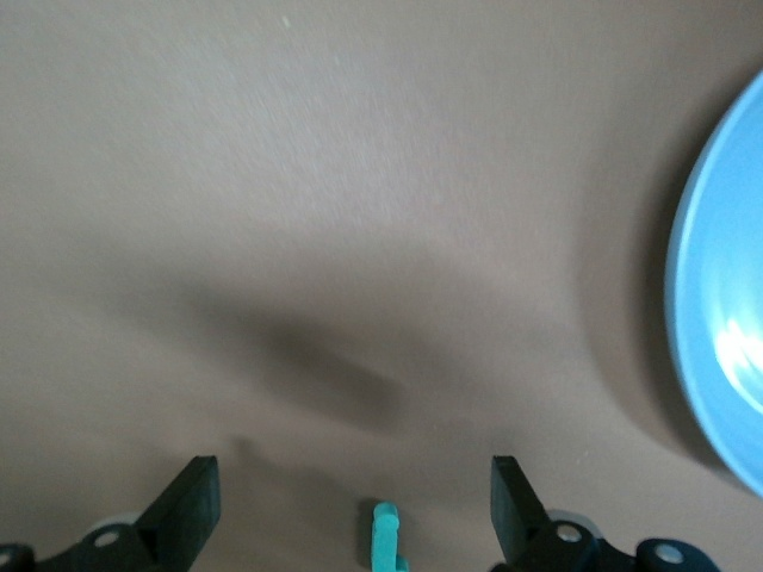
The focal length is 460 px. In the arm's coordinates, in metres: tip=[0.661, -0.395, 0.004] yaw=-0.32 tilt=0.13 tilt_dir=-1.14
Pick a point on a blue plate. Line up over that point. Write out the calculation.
Blue plate: pixel (720, 309)
Where the gripper would land: (355, 447)
Error right in the picture ≈ 0.141 m
Error up in the picture ≈ 0.049 m
Picture right, in the arm's axes = (cos(yaw), sin(yaw)) = (cos(-0.32), sin(-0.32)) = (0.949, -0.315)
Picture up, in the arm's axes = (-sin(yaw), cos(yaw)) = (0.315, 0.949)
Move = error right * picture right + error up * picture up = 0.141 * (0.949, -0.315) + 0.049 * (0.315, 0.949) = (0.149, 0.002) m
New position = tip + move = (0.661, -0.395) + (0.149, 0.002) = (0.810, -0.393) m
Length of the move = sqrt(0.149^2 + 0.002^2) = 0.149 m
Already lined up (within 0.02 m)? 0.149 >= 0.02, so no
